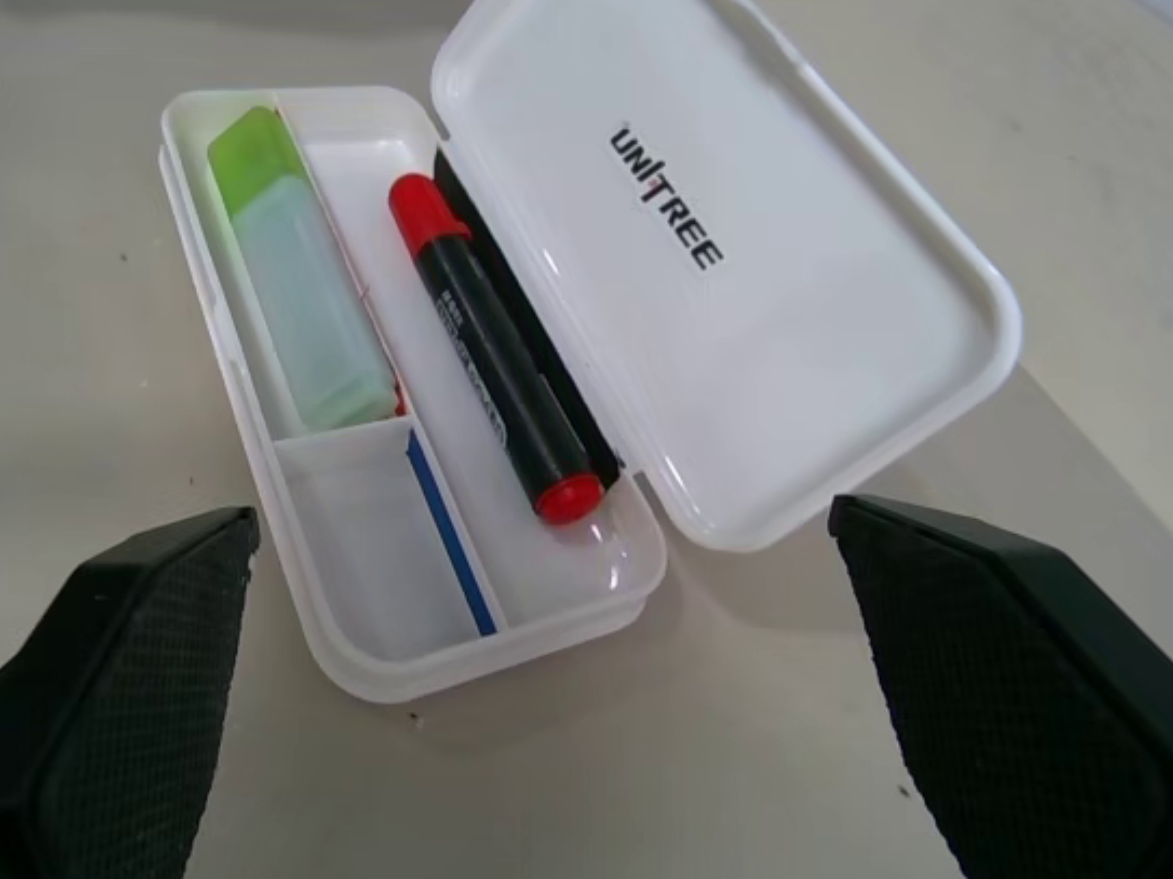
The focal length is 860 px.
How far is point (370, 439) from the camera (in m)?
0.20
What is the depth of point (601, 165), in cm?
24.2
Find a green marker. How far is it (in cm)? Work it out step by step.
Pixel: (342, 381)
Edges: (256, 289), (340, 255)
Size in the image = √((340 - 256)² + (289 - 255)²) = 91 px
Physical size ≈ 2.4 cm
Distance = focal length × physical size / size in the image = 860 × 2.4 / 91 = 22.7 cm
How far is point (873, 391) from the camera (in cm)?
18.2
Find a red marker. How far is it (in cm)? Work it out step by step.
Pixel: (538, 439)
Edges: (463, 362), (517, 334)
Size in the image = √((517 - 463)² + (362 - 334)²) = 61 px
Physical size ≈ 1.6 cm
Distance = focal length × physical size / size in the image = 860 × 1.6 / 61 = 22.6 cm
